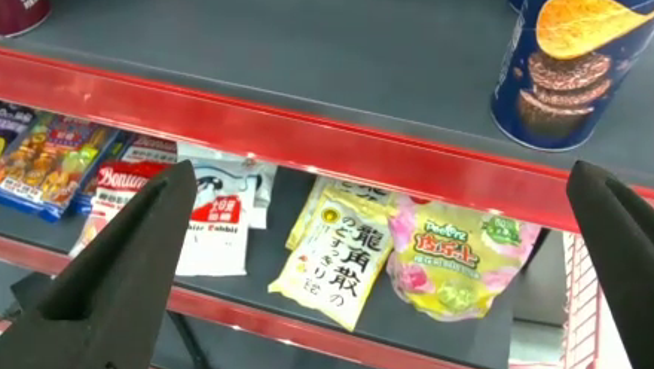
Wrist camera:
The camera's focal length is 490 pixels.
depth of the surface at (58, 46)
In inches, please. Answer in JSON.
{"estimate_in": 14.1}
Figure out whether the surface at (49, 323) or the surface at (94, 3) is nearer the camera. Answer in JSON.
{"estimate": "surface at (49, 323)"}
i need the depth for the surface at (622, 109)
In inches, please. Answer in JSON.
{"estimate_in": 12.3}
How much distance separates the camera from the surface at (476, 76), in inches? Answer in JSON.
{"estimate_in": 13.2}
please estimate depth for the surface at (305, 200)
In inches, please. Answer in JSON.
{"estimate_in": 30.6}
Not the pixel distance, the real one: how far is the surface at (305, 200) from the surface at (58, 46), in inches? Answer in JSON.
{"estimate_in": 18.3}
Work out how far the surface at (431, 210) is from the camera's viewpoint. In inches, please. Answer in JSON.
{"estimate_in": 22.5}
